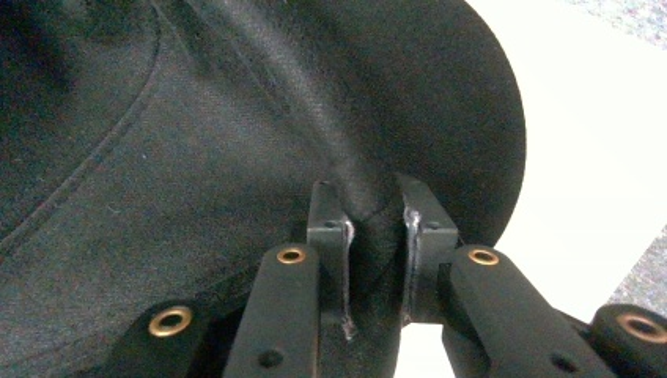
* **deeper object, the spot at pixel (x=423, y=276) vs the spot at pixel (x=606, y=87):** The spot at pixel (x=606, y=87).
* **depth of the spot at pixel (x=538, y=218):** 35.2 cm.
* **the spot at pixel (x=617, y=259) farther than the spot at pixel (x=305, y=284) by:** 26.8 cm.
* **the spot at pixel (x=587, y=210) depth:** 34.3 cm.
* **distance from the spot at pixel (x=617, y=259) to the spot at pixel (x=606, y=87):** 17.4 cm.
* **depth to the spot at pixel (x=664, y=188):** 33.0 cm.
